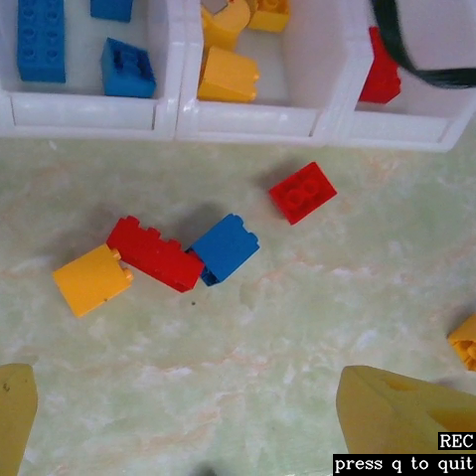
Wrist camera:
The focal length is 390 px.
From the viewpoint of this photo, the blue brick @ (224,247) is 26.4 centimetres away.
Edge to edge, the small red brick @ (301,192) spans 3.1 centimetres.
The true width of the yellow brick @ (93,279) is 3.9 centimetres.
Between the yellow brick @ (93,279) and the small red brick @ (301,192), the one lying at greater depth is the small red brick.
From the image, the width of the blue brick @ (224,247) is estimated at 3.9 centimetres.
